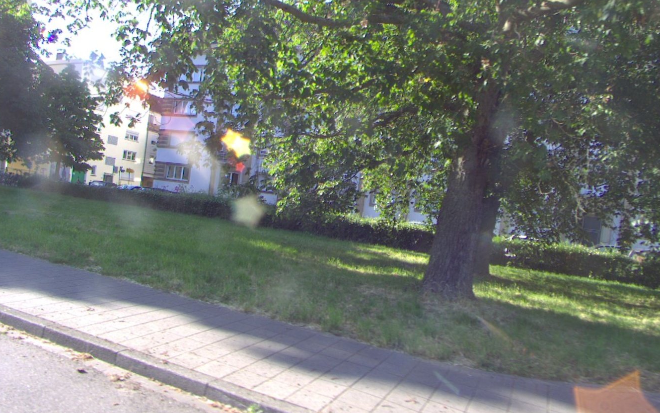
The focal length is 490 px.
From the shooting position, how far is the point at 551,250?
66.1 feet

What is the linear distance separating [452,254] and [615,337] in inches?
104

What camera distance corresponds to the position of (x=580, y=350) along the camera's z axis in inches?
244

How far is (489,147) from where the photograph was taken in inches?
342

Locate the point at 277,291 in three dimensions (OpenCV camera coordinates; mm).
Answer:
(-814, 1271, 7486)

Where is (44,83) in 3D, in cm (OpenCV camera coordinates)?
(-1440, -595, 2415)

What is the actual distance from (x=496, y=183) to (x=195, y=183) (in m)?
36.4

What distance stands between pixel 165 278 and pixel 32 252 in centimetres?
274

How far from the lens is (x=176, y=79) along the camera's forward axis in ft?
24.8

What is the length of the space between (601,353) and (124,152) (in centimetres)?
7018

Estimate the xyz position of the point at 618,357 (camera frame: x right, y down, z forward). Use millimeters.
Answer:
(3511, 1780, 6133)

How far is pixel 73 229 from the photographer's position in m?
11.8

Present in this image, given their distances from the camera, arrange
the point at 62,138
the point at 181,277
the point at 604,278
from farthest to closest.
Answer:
the point at 62,138 > the point at 604,278 > the point at 181,277

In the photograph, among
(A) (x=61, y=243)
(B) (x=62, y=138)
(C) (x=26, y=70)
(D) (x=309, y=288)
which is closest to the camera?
(D) (x=309, y=288)

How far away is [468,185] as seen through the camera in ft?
28.5

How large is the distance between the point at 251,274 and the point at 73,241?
13.1 feet

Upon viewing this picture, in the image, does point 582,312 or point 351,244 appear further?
point 351,244

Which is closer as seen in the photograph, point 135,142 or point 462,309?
point 462,309

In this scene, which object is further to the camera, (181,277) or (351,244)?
(351,244)

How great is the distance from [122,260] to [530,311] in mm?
7221

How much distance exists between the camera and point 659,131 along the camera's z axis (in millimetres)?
11424

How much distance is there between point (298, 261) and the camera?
11.9m

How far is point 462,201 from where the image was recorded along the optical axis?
28.4 ft
